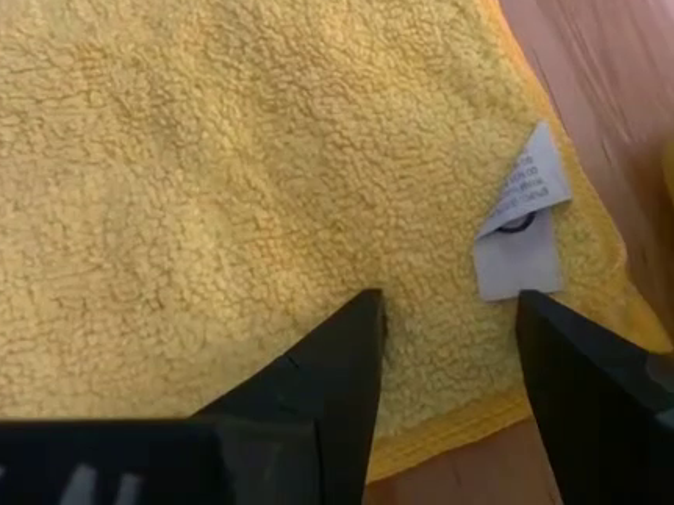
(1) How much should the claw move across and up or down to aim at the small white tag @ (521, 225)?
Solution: right by 0.6 inches, then up by 0.7 inches
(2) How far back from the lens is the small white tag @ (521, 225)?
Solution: 4.4 inches
